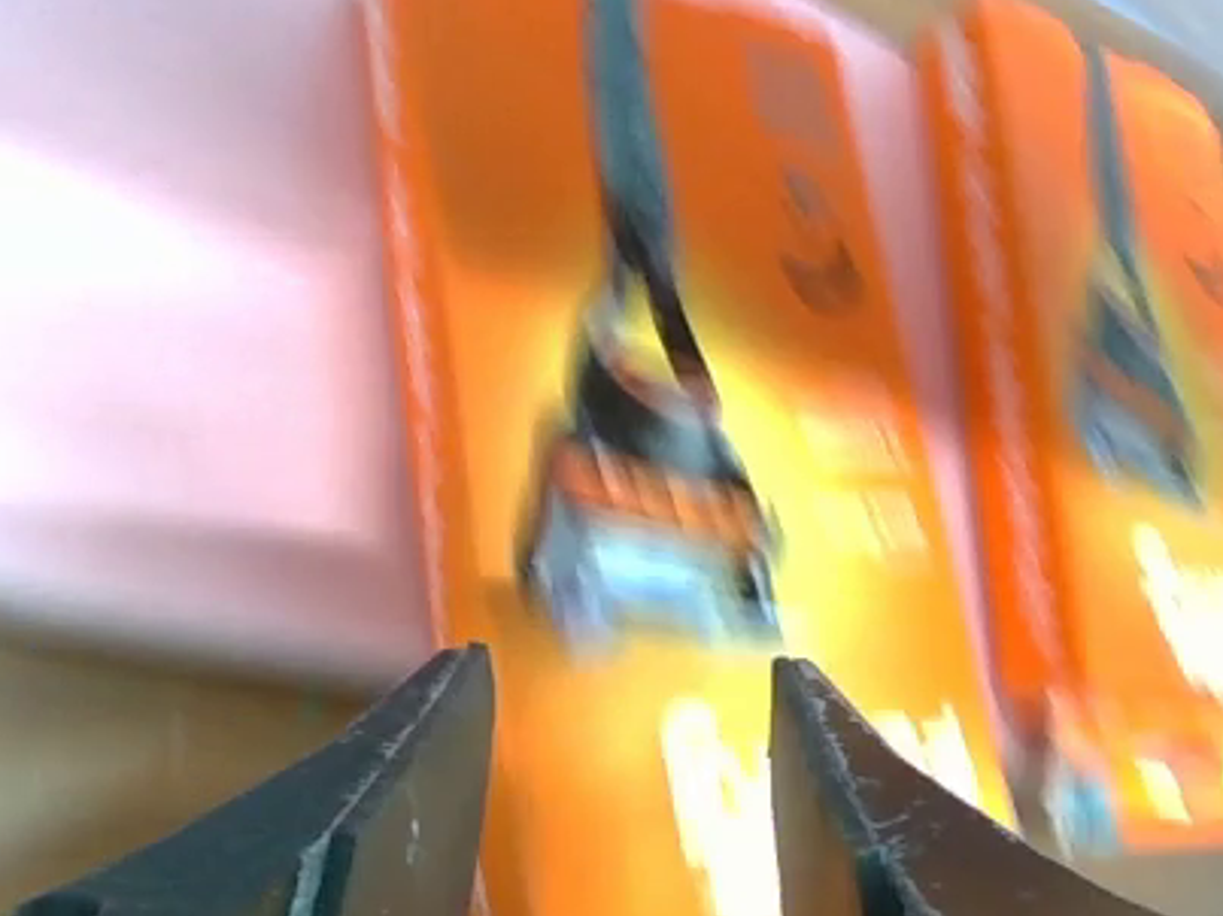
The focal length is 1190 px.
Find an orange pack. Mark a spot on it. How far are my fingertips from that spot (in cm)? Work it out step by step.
Where the fingertips would meet: at (627, 684), depth ≈ 14.8 cm
Orange pack: at (1163, 659), depth ≈ 25.8 cm
Ahead = object depth - fingertip depth = 25.8 - 14.8 = 11.0 cm
Right of the fingertips ≈ 11.1 cm
Down from the fingertips ≈ 1.3 cm
Straight-line distance = √(ahead² + right² + down²) = √(11.0² + 11.1² + 1.3²) = 15.7 cm
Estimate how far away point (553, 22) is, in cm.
20.9
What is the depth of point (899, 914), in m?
0.073
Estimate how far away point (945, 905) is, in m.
0.075
